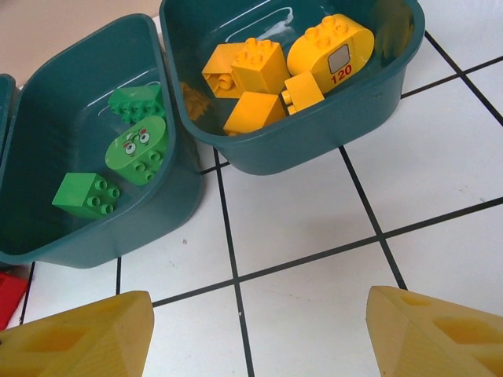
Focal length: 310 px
Suppose I rotate this shot 90° clockwise to make it portrait. Will the red lego at pixel (12, 287) sit higher or lower in the frame than the square yellow brick at pixel (259, 66)? Format: JSON
Answer: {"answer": "higher"}
Were the red lego at pixel (12, 287) exchanged with an item placed at the very middle of the picture, in which direction, left or right, would the item be carried? Format: JSON
Answer: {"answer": "left"}
